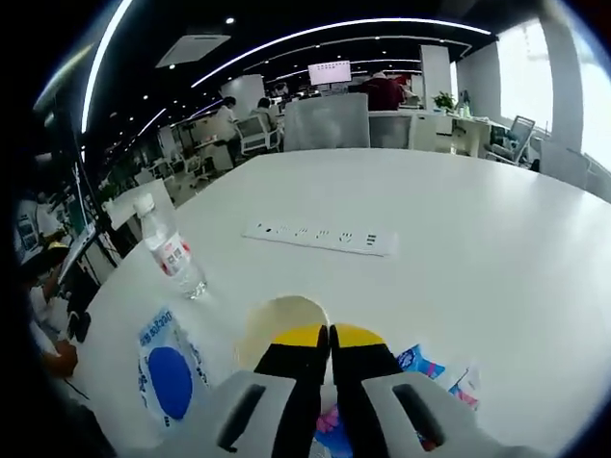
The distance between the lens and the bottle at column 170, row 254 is 241mm.
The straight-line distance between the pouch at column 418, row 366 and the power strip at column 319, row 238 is 263mm.
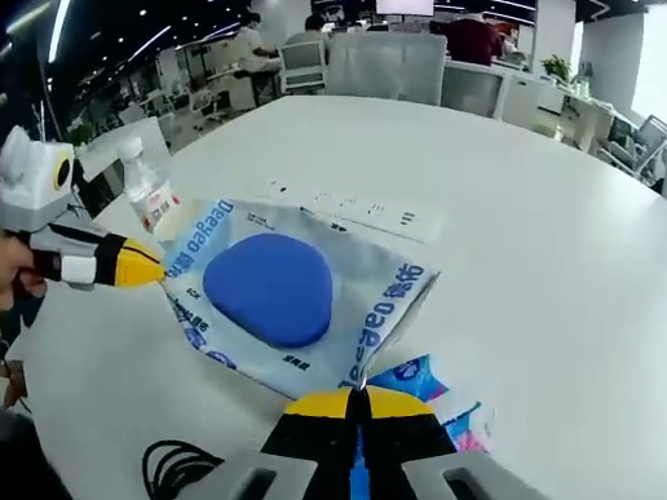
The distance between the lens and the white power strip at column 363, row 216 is 357mm.
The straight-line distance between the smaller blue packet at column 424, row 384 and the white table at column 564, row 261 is 268mm.
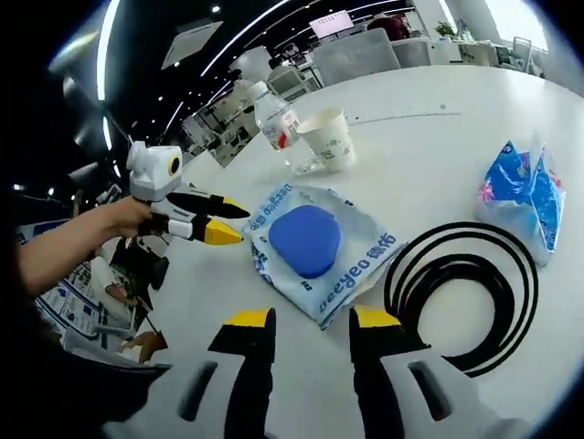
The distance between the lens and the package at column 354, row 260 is 176mm.
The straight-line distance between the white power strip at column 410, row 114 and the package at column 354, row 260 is 334mm.
